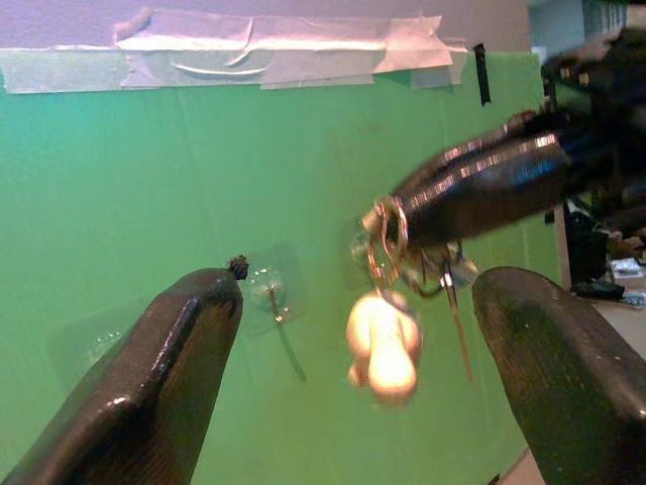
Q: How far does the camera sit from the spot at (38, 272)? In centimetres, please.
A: 21 cm
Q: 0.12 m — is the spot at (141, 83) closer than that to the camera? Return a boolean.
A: false
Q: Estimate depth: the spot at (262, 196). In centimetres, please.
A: 28 cm
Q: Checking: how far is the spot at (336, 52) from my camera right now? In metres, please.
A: 0.31 m
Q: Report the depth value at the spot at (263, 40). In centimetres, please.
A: 28 cm
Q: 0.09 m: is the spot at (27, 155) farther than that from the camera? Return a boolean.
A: true
